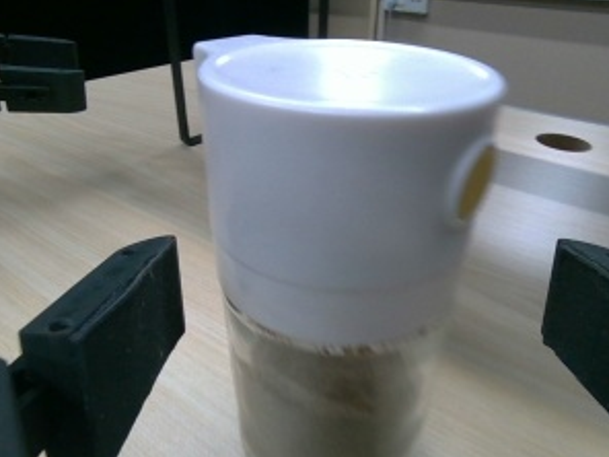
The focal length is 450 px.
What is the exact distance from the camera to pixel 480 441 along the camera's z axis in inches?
6.37

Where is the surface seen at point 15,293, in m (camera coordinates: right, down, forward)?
(-0.144, 0.032, 0.228)

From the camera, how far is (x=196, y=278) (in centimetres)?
24.3

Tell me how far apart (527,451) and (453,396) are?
32 mm

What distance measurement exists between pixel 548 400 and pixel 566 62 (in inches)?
54.75

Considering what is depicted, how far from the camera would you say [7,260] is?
0.821 ft

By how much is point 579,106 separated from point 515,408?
140.6 centimetres

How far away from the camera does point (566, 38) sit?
4.075 ft

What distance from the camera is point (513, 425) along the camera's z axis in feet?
0.55

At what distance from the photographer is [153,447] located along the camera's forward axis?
164mm

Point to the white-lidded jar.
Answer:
(344,237)

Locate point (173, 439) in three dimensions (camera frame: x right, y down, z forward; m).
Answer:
(-0.048, 0.078, 0.167)

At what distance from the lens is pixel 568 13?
3.991ft

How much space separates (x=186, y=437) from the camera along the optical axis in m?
0.17

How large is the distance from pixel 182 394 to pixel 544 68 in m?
1.47
